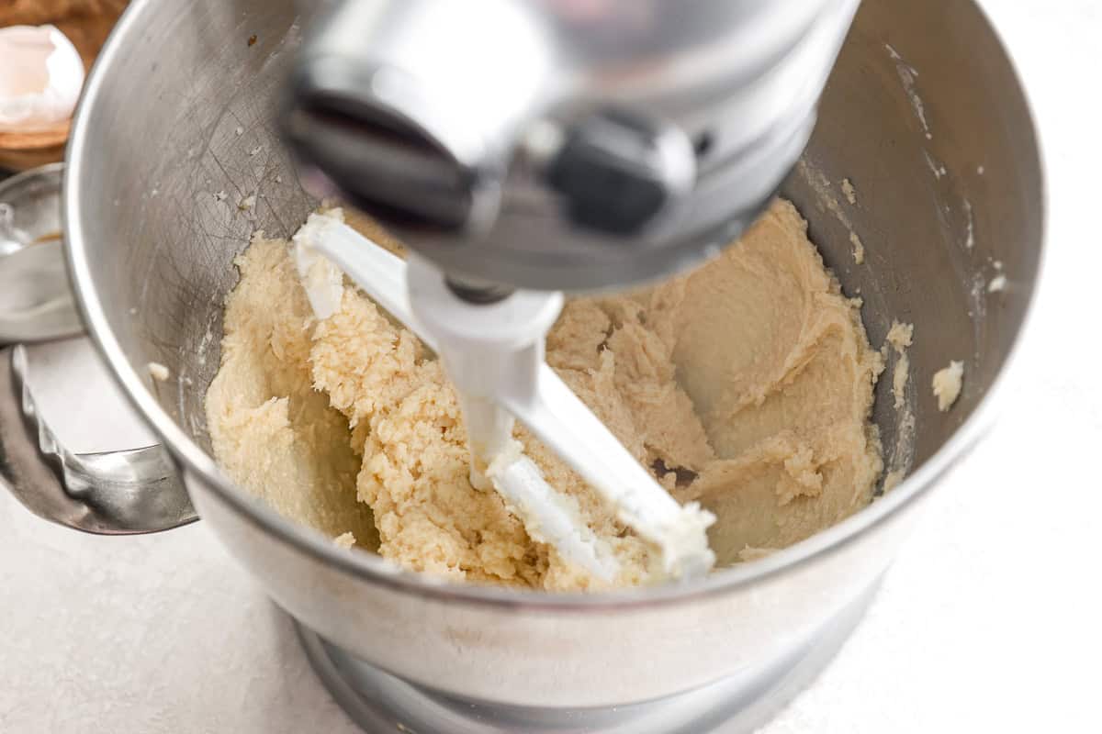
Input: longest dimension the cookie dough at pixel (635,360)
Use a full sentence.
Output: The actual length of the cookie dough at pixel (635,360) is close to 16.5 cm.
